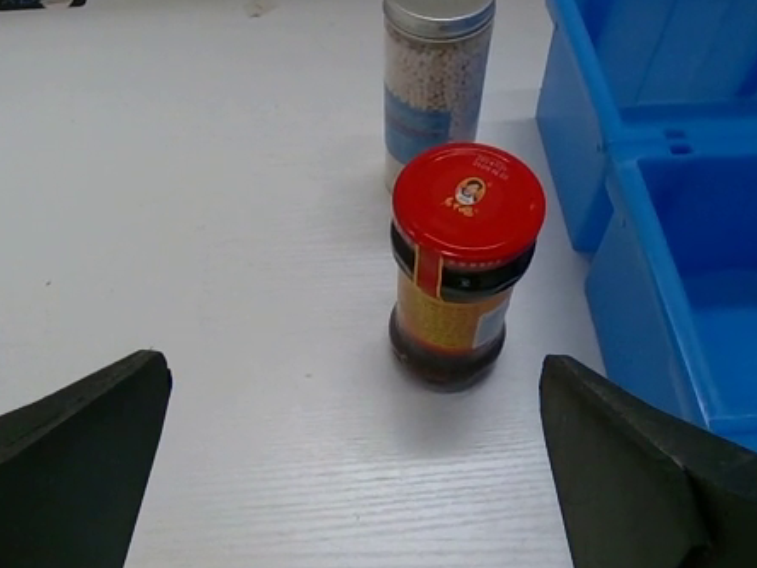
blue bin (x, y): x=730, y=168
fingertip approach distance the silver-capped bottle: 235 mm
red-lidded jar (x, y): x=466, y=263
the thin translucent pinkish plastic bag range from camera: No thin translucent pinkish plastic bag in view
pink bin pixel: No pink bin in this image
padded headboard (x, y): Not in frame
